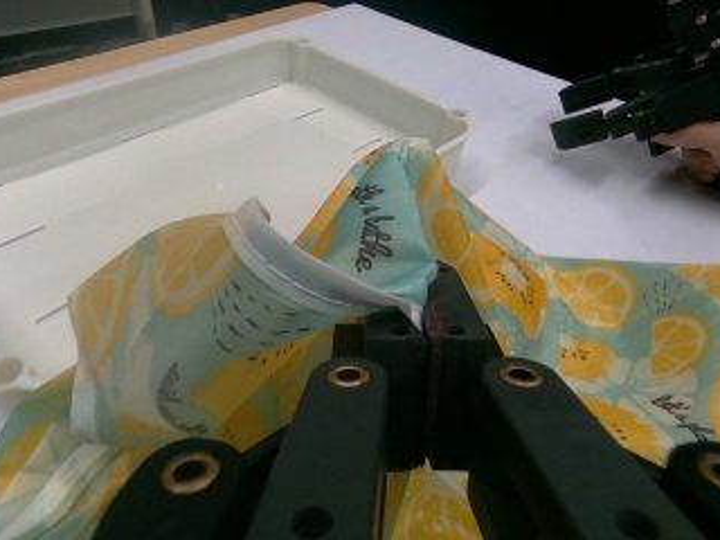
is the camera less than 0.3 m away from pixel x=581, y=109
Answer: No.
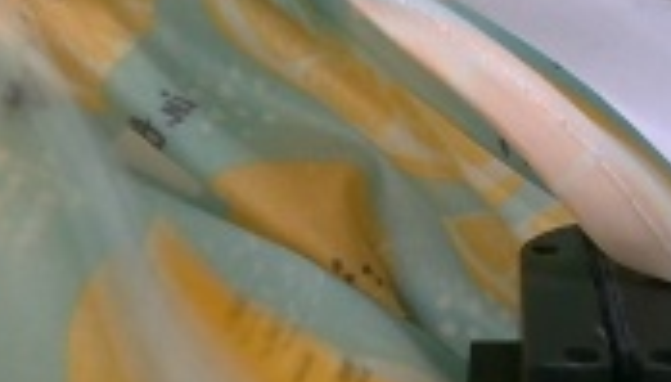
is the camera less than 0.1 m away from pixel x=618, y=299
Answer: Yes.
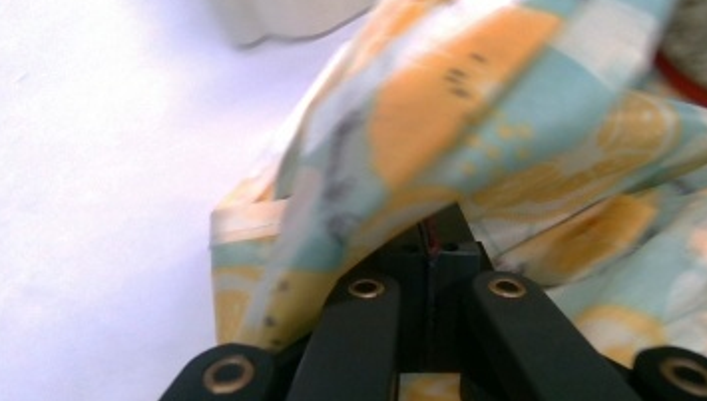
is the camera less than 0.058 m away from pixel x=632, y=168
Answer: No.
